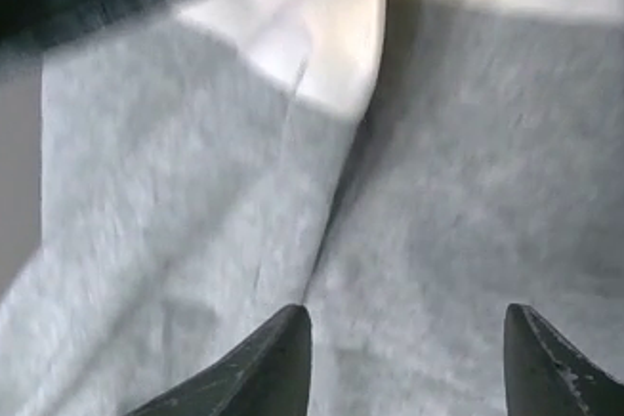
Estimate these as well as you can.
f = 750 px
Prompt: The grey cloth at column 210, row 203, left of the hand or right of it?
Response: Left

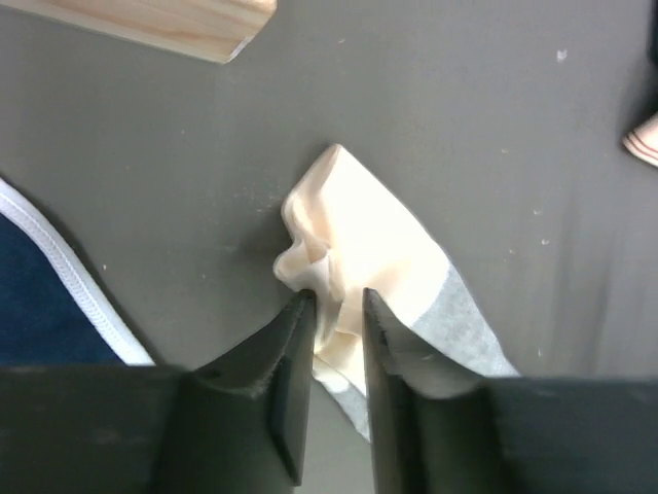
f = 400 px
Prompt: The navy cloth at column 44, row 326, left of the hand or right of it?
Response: Left

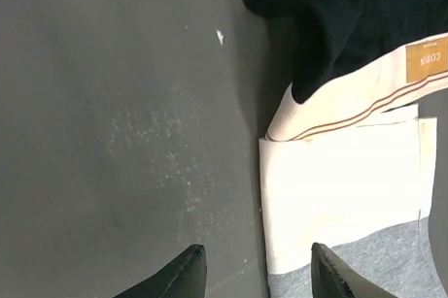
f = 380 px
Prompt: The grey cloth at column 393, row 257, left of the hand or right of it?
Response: Right

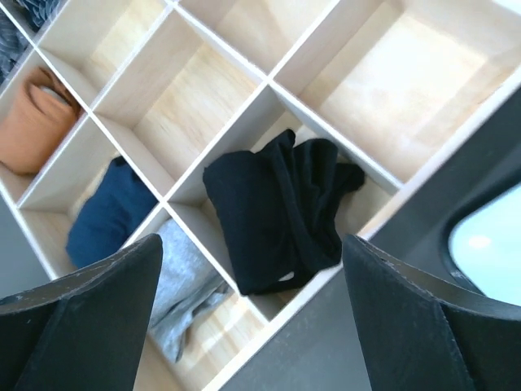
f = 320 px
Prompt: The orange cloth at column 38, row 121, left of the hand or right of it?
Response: Left

